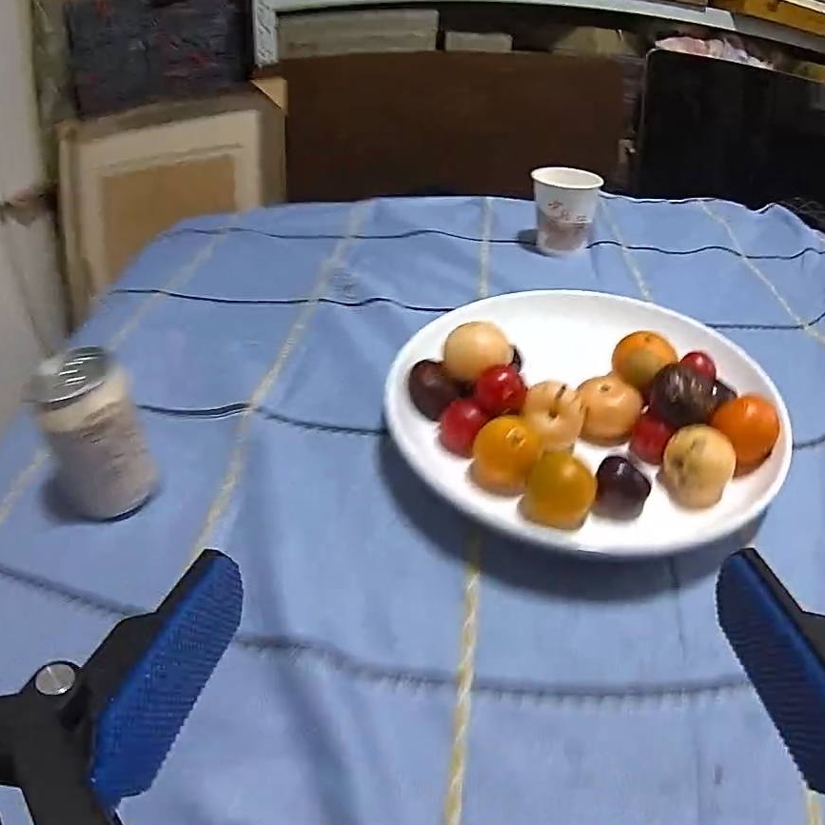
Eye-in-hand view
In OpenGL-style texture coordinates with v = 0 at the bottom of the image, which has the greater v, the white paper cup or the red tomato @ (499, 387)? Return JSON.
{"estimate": "the white paper cup"}
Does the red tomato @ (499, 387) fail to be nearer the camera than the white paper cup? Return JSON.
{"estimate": "no"}
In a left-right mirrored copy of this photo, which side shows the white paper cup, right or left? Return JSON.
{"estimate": "left"}
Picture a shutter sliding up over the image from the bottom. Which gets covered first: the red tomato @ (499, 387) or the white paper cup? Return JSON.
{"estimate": "the red tomato"}
